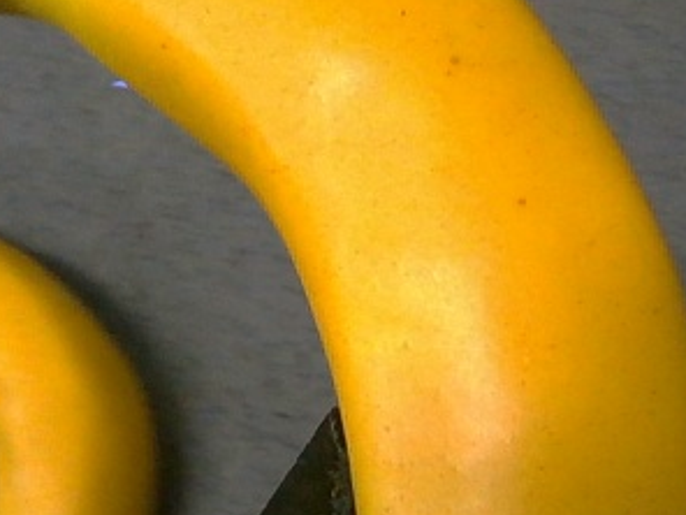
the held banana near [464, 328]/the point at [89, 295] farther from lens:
The point at [89, 295]
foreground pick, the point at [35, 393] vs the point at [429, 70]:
The point at [429, 70]
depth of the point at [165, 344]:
29.4 cm
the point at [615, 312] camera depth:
7.4 cm
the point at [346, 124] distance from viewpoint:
7.9 cm
